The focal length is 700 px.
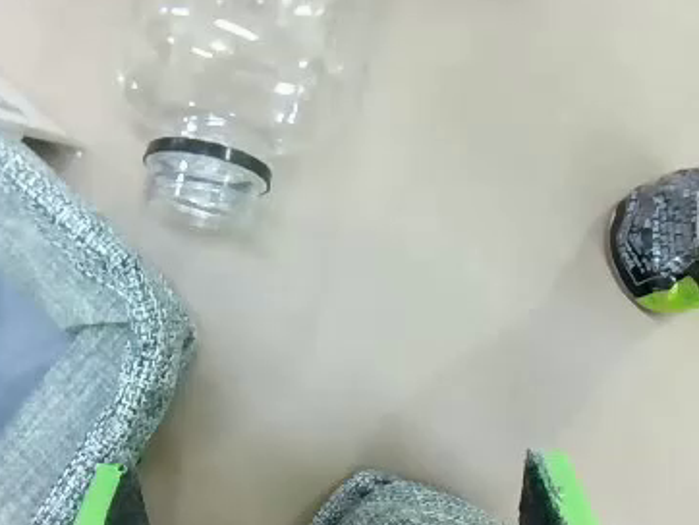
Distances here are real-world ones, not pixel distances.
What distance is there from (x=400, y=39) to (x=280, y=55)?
5.2 centimetres

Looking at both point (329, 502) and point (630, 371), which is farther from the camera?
point (630, 371)

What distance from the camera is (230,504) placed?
0.24m

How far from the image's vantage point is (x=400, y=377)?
263 millimetres

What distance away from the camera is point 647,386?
0.925 ft

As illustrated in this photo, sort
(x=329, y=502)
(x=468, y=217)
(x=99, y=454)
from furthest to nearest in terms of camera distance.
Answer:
(x=468, y=217), (x=329, y=502), (x=99, y=454)

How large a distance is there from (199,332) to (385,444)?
3.20 inches

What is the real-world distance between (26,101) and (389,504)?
0.21 metres

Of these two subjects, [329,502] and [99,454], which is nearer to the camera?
[99,454]

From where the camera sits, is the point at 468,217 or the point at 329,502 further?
the point at 468,217

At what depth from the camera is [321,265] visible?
264 mm

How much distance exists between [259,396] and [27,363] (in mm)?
86

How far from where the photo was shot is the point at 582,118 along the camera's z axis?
0.30 m

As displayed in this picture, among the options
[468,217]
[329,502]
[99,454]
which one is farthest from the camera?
[468,217]

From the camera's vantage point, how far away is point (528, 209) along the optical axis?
28.4 cm

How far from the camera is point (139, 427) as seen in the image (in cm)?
15.7

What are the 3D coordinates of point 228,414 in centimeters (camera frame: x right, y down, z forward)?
(-4.4, 5.5, 24.8)

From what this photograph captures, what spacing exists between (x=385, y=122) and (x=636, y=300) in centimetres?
12.9

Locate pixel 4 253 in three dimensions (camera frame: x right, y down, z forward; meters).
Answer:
(-0.120, -0.004, 0.223)

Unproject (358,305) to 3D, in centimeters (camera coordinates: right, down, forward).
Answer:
(0.3, 1.6, 26.4)

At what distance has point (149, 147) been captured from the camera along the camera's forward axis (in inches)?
9.77

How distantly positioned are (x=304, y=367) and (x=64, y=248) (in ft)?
0.39

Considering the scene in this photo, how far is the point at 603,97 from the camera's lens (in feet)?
0.99
